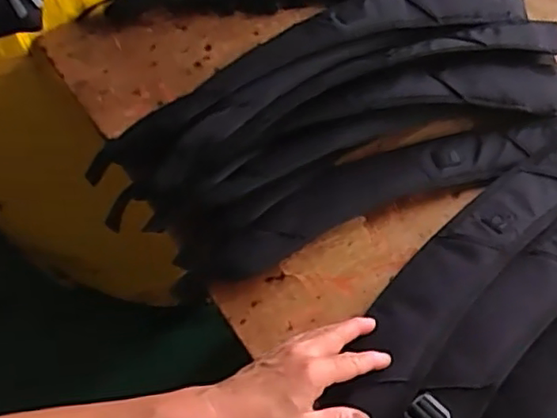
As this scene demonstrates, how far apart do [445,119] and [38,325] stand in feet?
4.098

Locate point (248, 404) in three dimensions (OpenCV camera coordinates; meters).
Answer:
(-0.019, 0.135, 0.441)

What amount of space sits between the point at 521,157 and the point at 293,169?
238 mm

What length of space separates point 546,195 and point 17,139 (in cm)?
69.2

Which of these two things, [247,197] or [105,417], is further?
[247,197]

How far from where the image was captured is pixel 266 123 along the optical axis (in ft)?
1.992

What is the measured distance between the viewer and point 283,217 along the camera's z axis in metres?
0.582

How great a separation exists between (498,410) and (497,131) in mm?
311

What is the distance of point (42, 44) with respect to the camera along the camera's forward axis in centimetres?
80.2

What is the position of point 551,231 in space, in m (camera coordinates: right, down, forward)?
(0.258, 0.022, 0.553)

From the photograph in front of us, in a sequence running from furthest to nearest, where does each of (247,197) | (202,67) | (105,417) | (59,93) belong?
(59,93), (202,67), (247,197), (105,417)

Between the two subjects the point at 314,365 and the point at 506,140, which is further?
the point at 506,140

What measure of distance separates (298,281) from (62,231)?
63.3cm

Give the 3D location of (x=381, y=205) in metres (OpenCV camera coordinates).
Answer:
(0.104, -0.004, 0.606)

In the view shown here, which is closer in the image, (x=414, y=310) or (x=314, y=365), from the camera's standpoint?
(x=314, y=365)

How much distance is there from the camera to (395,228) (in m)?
0.592

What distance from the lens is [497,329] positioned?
50.6 centimetres

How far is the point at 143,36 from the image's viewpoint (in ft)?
2.663

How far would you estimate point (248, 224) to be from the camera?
579mm

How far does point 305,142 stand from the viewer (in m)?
0.618

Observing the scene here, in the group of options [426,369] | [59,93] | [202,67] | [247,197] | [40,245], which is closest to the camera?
[426,369]

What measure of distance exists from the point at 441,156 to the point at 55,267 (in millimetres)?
866

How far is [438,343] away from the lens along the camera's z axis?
50.9cm
